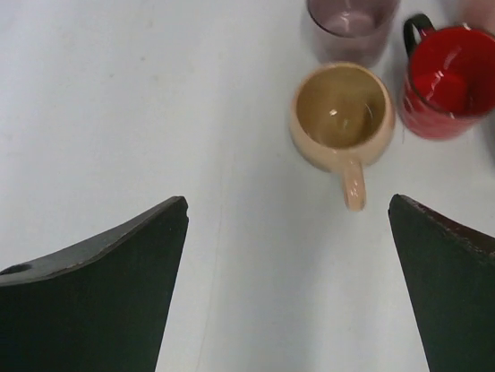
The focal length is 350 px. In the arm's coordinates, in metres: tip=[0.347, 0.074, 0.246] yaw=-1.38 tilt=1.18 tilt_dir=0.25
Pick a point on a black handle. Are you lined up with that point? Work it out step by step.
Black handle: at (421, 22)
Where the gripper would land, going straight down: (323, 239)
Offset right in the image: about 0.101 m
Offset up in the image: about 0.184 m
Image right, in the arm's axes = (cos(yaw), sin(yaw)) = (cos(-1.38), sin(-1.38)) = (0.190, -0.982)
Image up, in the arm's axes = (-sin(yaw), cos(yaw)) = (0.982, 0.190)
Move = offset right * image right + offset up * image up = 0.101 * (0.190, -0.982) + 0.184 * (0.982, 0.190) = (0.200, -0.064) m
New position = tip + move = (0.347, 0.074) + (0.200, -0.064) = (0.547, 0.010) m
Distance to move = sqrt(0.200^2 + (-0.064)^2) = 0.210 m
Lined up (within 0.02 m)? 0.210 >= 0.02, so no
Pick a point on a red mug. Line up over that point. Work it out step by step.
Red mug: at (460, 75)
Where the gripper would land, going straight down: (323, 239)
Offset right in the image: about 0.148 m
Offset up in the image: about 0.160 m
Image right, in the arm's axes = (cos(yaw), sin(yaw)) = (cos(-1.38), sin(-1.38)) = (0.190, -0.982)
Image up, in the arm's axes = (-sin(yaw), cos(yaw)) = (0.982, 0.190)
Move = offset right * image right + offset up * image up = 0.148 * (0.190, -0.982) + 0.160 * (0.982, 0.190) = (0.185, -0.115) m
New position = tip + move = (0.347, 0.074) + (0.185, -0.115) = (0.532, -0.041) m
Distance to move = sqrt(0.185^2 + (-0.115)^2) = 0.218 m
Lined up before moving (within 0.02 m)? 0.218 >= 0.02, so no
